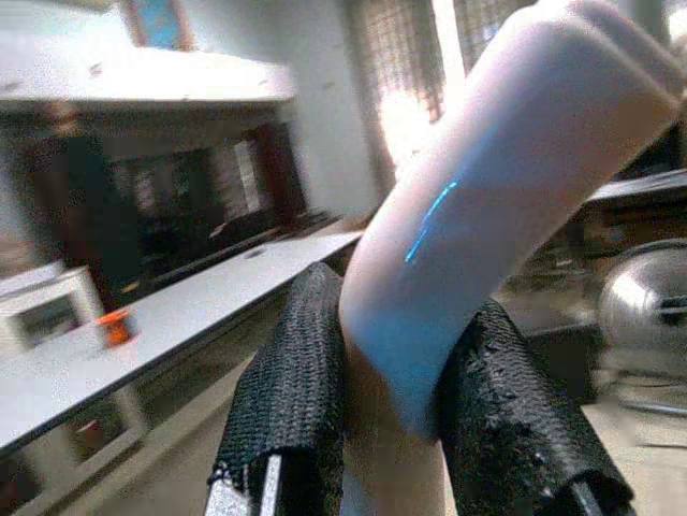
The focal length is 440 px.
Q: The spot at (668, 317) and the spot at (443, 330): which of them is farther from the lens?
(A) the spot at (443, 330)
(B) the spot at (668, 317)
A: B
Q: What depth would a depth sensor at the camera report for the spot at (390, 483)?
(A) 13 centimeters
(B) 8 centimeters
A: B
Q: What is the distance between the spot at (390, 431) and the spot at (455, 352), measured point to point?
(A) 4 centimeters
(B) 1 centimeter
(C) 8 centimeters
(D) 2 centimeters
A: D
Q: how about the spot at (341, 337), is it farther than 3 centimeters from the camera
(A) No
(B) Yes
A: B
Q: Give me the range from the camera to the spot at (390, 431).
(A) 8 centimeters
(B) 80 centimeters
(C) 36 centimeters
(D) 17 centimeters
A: A
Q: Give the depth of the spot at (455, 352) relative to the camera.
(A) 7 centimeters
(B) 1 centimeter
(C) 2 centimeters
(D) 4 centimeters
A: A
